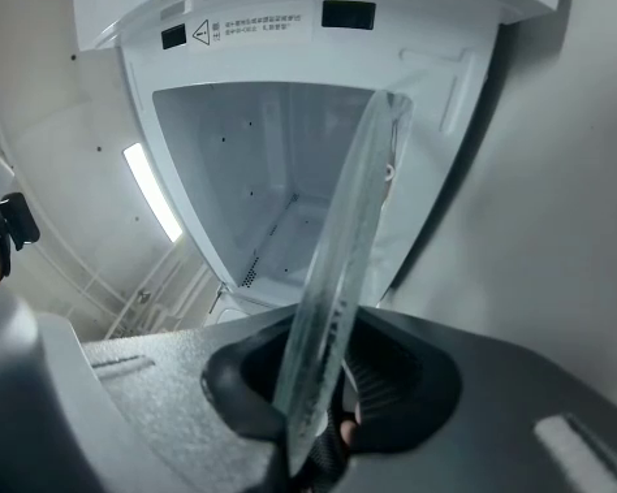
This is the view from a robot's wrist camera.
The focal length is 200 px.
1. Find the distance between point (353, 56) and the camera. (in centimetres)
About 5.8 centimetres.
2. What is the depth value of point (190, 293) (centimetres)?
About 254.1 centimetres.
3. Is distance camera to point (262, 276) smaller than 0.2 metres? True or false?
False.
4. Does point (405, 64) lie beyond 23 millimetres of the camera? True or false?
True.
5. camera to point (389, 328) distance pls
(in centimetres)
About 7.8 centimetres.
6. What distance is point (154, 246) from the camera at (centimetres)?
About 252.3 centimetres.
